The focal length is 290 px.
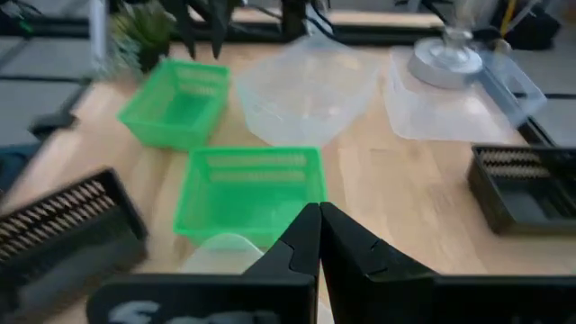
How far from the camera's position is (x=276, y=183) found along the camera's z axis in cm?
37.1

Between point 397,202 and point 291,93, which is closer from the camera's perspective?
point 397,202

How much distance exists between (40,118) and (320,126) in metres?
0.43

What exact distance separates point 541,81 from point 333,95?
236.3 cm

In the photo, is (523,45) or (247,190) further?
(523,45)

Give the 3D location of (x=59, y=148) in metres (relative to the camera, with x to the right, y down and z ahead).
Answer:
(-0.322, -0.022, 0.407)

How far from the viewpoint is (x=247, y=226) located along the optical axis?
335mm

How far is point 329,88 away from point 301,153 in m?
0.22

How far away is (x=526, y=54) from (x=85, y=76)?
2985 mm

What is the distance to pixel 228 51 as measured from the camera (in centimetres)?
60.0

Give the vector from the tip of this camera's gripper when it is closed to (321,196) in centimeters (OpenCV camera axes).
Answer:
(2.3, 1.5, 19.6)

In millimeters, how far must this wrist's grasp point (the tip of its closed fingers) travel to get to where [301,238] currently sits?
36

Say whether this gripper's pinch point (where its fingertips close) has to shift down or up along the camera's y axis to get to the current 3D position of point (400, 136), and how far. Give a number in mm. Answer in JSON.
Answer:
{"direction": "up", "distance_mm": 62}

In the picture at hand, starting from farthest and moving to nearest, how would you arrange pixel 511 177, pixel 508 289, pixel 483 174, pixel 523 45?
pixel 523 45 > pixel 511 177 > pixel 483 174 > pixel 508 289

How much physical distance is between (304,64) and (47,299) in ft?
1.68

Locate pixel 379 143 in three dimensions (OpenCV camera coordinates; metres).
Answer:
(0.134, -0.031, 0.436)

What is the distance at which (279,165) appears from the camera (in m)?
0.35

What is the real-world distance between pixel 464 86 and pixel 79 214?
62.0 centimetres

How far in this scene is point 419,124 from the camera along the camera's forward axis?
0.43 meters

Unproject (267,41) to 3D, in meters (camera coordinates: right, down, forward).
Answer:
(-0.046, -0.263, 0.625)

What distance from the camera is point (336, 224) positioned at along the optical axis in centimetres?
8.4

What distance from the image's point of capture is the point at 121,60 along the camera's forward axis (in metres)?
0.51

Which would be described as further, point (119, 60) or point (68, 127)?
point (119, 60)

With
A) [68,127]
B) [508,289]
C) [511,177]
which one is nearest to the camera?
[508,289]

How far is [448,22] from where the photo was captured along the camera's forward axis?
52.1 centimetres

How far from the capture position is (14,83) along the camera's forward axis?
6.058 feet

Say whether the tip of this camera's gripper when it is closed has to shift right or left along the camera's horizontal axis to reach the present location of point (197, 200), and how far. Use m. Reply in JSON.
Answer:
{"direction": "left", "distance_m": 0.113}
